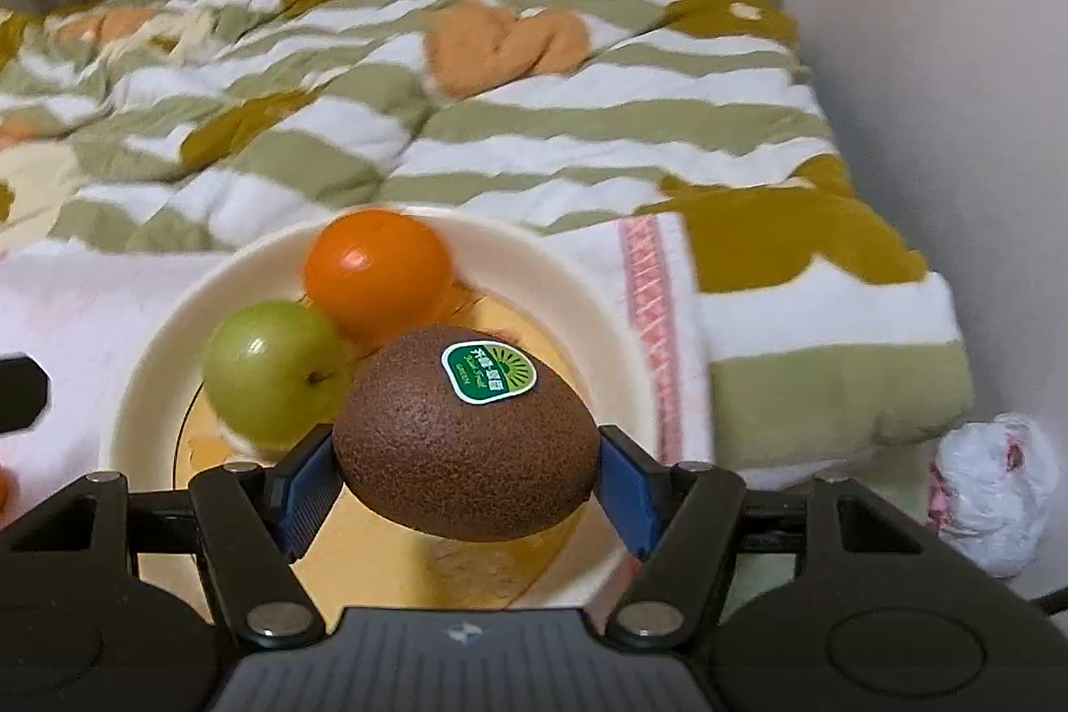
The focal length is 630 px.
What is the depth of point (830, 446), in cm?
34.8
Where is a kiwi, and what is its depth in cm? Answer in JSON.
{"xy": [437, 462], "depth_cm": 11.7}
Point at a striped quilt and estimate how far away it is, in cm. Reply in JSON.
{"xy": [291, 84], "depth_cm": 79.3}
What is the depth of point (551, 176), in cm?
59.5
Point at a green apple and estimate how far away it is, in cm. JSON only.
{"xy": [277, 364], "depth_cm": 20.2}
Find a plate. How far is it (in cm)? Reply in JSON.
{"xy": [526, 295], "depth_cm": 25.6}
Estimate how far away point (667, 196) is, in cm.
51.4
